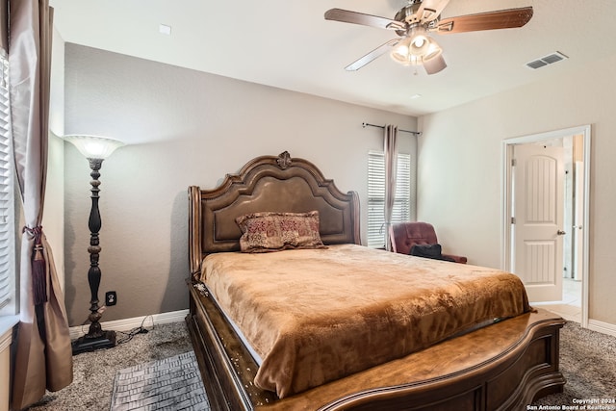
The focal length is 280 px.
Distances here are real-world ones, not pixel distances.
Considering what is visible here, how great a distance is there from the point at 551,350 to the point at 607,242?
5.89ft

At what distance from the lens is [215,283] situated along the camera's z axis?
2.24 m

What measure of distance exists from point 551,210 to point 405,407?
3914 millimetres

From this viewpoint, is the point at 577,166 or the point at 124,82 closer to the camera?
the point at 124,82

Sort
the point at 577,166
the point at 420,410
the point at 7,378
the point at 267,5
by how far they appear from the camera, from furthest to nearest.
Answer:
the point at 577,166 > the point at 267,5 > the point at 7,378 > the point at 420,410

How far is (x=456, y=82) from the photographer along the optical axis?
3.44 metres

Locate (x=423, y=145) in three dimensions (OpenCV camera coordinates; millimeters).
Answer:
(1958, -1016, 4785)

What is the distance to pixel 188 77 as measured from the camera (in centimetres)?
315

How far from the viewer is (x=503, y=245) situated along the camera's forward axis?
3713mm

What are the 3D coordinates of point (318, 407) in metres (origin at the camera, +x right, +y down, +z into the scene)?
(0.04, 0.76, 1.06)

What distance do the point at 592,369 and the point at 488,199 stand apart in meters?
2.21

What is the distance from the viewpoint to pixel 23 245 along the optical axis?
167 centimetres

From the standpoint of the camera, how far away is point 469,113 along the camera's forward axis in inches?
161

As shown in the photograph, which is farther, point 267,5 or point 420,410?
point 267,5

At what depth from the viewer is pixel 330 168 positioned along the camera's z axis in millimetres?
4074

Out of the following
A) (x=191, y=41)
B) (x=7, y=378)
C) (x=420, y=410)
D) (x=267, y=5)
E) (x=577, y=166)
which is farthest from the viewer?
(x=577, y=166)

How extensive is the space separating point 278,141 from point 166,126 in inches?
51.4

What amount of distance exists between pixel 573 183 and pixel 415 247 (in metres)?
3.79

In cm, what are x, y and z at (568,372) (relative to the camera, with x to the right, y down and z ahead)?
(195, 125, 210)

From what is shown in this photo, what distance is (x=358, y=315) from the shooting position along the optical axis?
4.33 ft

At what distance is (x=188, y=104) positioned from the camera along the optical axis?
3158mm

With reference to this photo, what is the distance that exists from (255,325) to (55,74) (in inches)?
110

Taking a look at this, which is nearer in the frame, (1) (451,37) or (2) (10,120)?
(2) (10,120)
